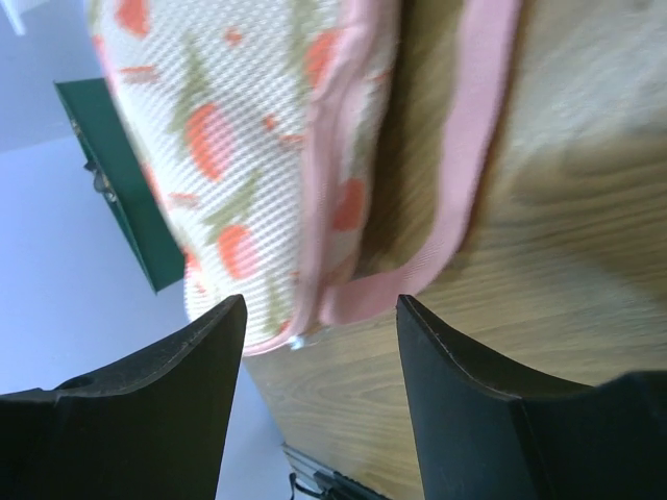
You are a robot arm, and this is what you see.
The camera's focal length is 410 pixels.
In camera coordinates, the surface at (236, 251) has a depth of 6.9 in.
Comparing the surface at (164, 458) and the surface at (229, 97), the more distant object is the surface at (229, 97).
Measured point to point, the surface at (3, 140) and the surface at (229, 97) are 31.6 in apart.
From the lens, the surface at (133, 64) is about 6.3 in away.
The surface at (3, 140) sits 28.2 in from the camera.
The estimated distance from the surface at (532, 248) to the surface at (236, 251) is 4.5 in.
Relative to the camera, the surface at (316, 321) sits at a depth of 7.2 in.
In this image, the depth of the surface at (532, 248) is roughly 5.5 in.
